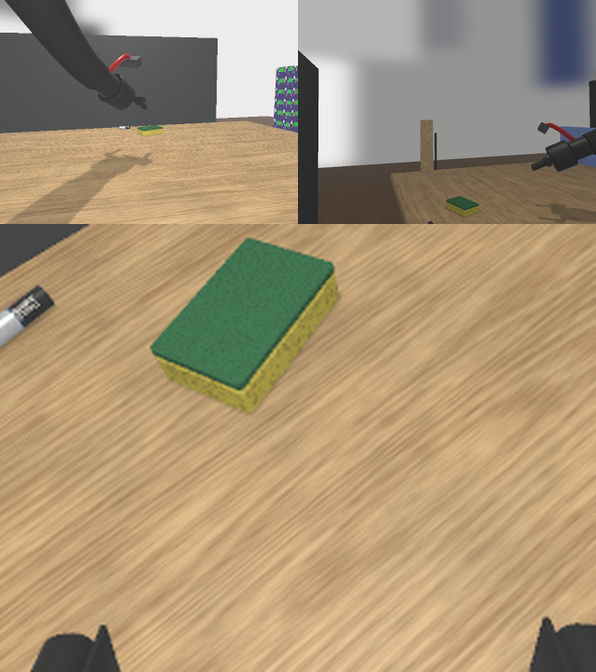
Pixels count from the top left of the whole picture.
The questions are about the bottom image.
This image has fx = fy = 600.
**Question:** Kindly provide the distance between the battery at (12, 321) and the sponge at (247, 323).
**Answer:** About 155mm

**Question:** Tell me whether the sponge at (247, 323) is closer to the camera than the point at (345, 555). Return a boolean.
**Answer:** False

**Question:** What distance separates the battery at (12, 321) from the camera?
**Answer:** About 366mm

